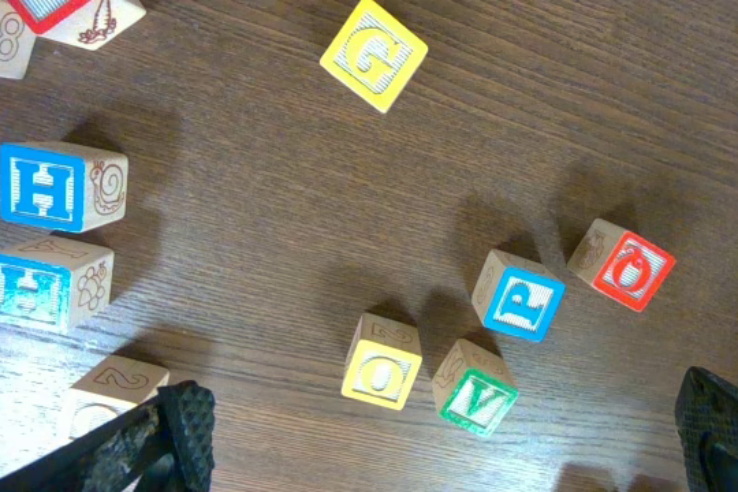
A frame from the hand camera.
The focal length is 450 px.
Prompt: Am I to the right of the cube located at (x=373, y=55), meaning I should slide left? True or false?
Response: True.

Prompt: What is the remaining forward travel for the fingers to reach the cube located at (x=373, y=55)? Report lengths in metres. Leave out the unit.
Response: 0.112

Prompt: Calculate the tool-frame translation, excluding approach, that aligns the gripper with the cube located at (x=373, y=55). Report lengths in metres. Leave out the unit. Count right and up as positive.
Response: (-0.021, 0.064)

